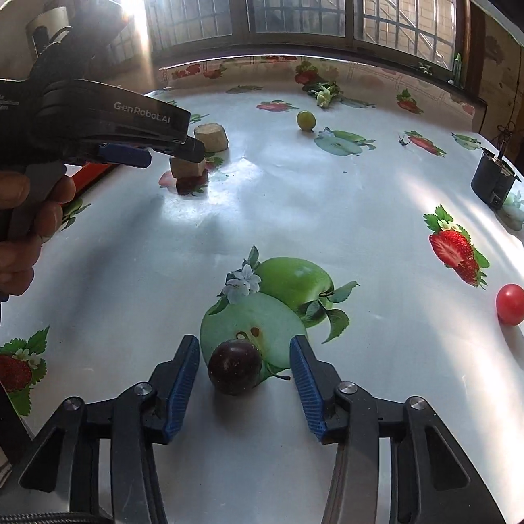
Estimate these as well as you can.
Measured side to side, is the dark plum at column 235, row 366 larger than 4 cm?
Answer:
no
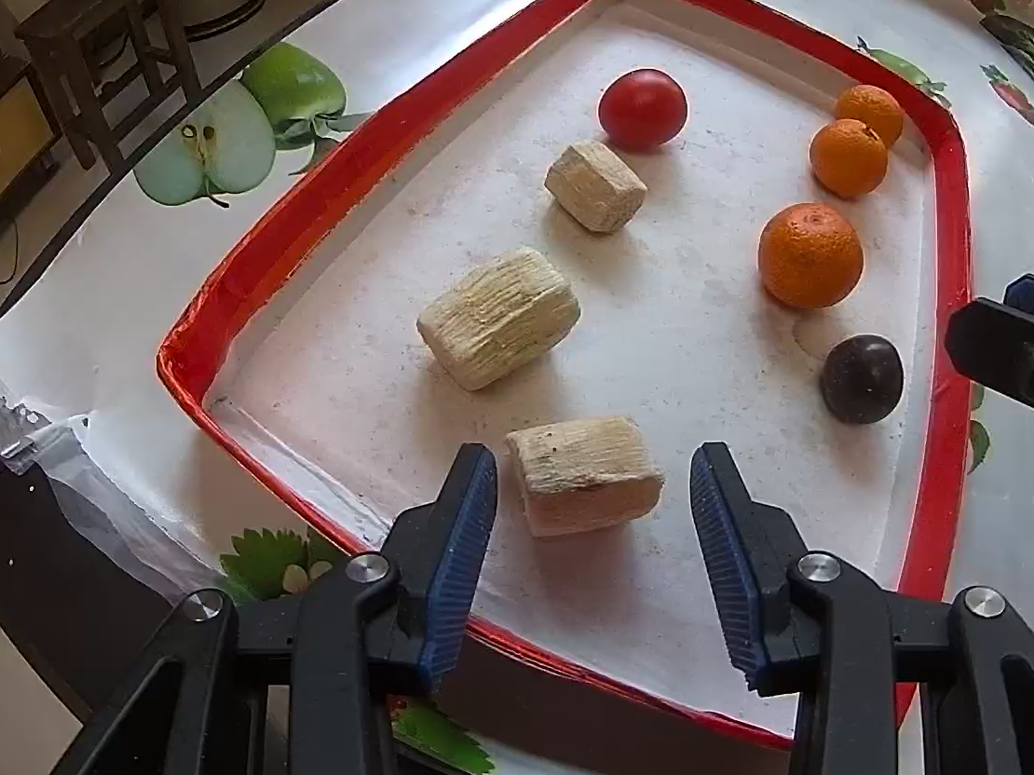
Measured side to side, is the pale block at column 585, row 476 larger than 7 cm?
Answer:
no
